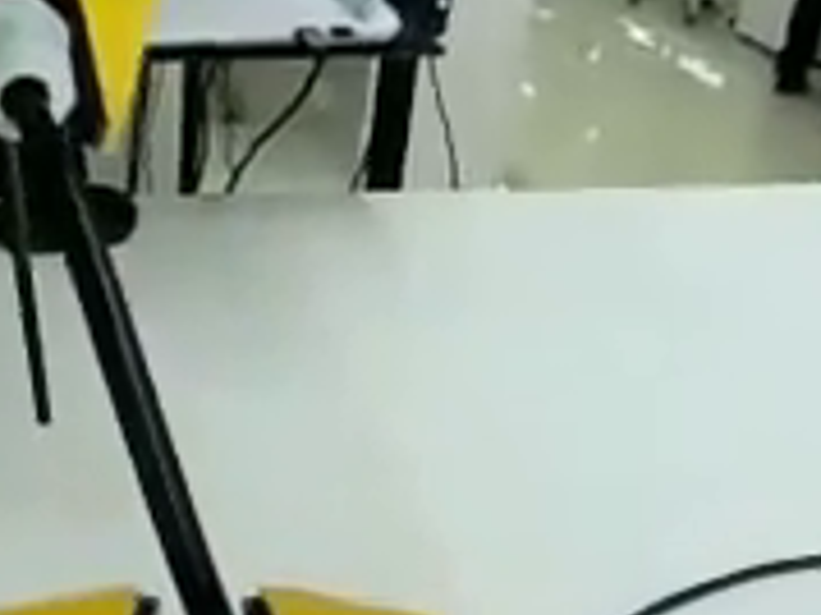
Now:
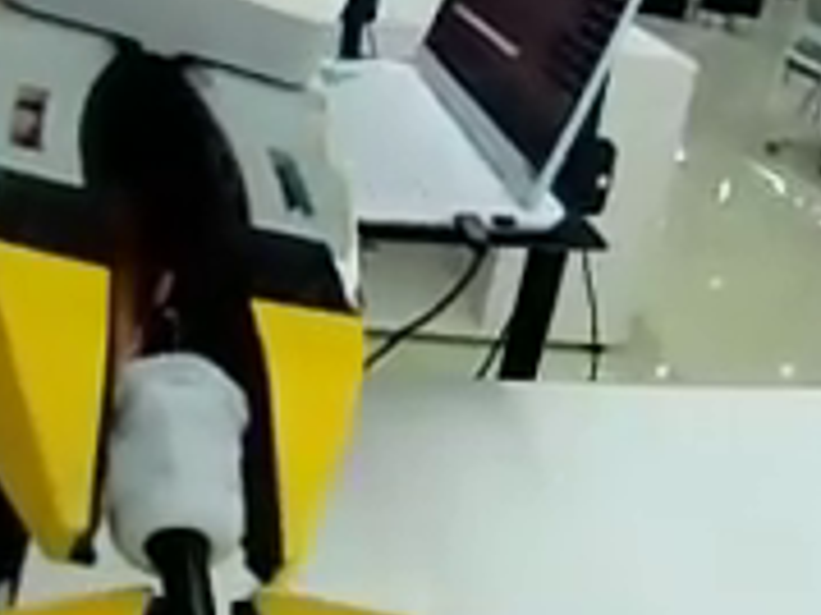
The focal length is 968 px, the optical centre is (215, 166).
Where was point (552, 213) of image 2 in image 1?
[389, 23]
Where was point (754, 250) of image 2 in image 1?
[625, 101]
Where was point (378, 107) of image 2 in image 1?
out of view
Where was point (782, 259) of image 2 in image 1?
[653, 107]
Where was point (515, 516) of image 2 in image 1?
[387, 310]
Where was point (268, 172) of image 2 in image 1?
out of view
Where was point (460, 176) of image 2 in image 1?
out of view
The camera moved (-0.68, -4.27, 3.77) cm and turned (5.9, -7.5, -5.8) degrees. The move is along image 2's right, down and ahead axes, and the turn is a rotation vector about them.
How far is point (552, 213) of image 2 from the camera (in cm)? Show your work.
Match in image 1: (389, 23)
Lens distortion: too large to triangulate
Depth by eye ≈ 58.1 cm
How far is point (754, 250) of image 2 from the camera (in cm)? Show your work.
Match in image 1: (625, 101)
Lens distortion: too large to triangulate
Depth by eye ≈ 291.3 cm
